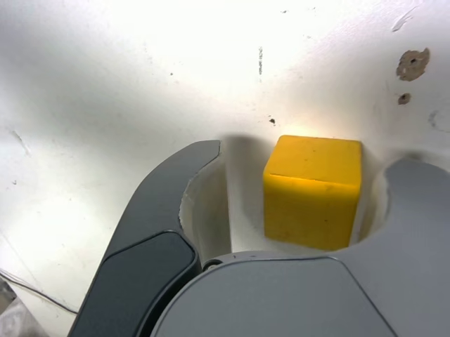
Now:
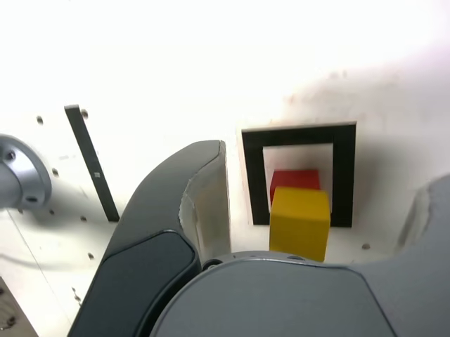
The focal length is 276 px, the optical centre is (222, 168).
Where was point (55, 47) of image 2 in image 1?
out of view
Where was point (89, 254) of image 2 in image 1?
out of view
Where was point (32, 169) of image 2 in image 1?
out of view
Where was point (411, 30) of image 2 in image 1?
out of view
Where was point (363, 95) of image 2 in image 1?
out of view
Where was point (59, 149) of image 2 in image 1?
out of view
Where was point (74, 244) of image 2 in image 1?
out of view
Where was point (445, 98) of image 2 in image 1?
out of view
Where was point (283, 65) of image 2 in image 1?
out of view
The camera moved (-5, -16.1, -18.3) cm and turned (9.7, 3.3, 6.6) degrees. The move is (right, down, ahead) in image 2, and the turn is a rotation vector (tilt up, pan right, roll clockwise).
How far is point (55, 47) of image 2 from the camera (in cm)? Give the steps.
Same point in image 1: out of view, so can't triangulate
Depth ≈ 26.7 cm
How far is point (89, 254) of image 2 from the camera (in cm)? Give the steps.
Same point in image 1: out of view, so can't triangulate
Depth ≈ 39.2 cm
